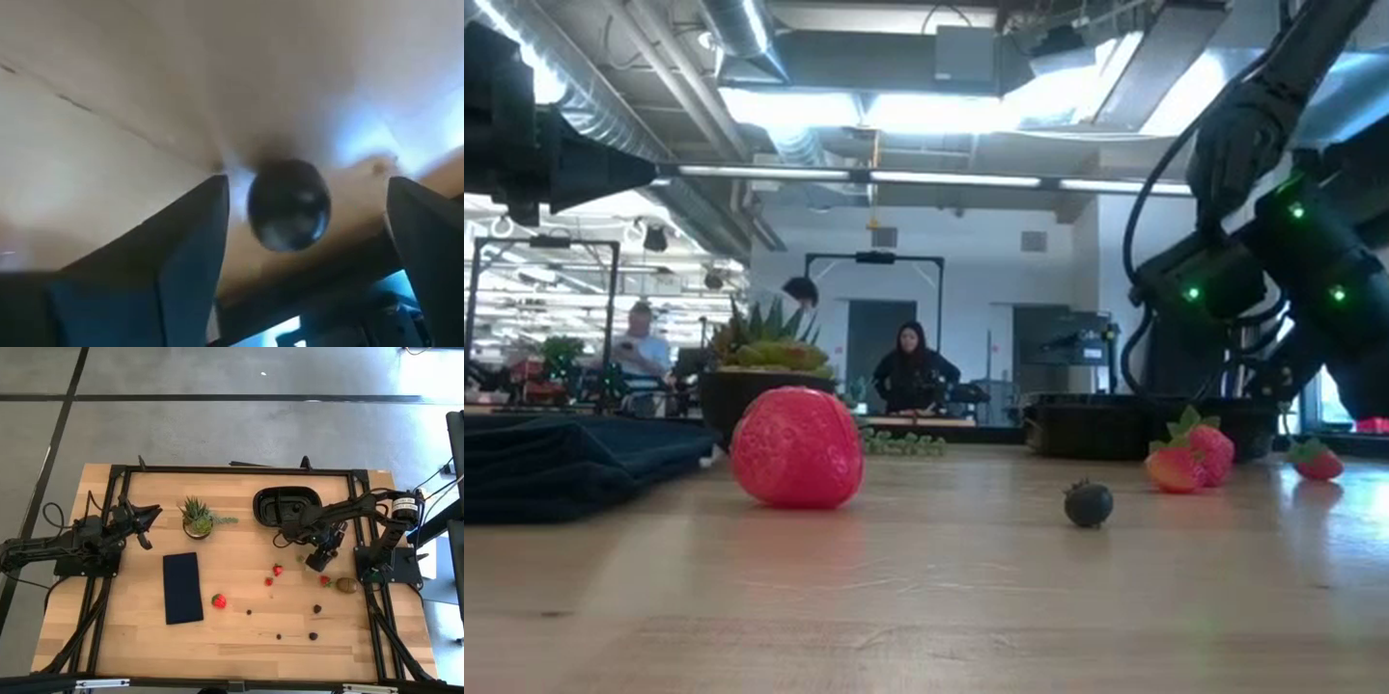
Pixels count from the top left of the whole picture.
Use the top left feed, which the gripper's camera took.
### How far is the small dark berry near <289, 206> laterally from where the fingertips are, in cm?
0.8cm to the left

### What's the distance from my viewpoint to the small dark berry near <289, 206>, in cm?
9.6cm

